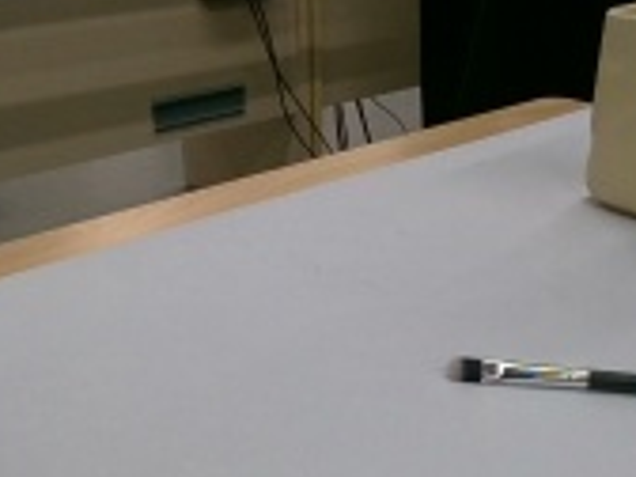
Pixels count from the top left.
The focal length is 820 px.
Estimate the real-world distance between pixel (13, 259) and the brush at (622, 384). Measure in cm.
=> approx. 34.8 centimeters
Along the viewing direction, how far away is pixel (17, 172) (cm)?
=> approx. 146.6 centimeters
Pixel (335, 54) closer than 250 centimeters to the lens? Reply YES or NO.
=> YES
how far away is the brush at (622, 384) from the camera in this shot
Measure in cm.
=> approx. 31.6 centimeters
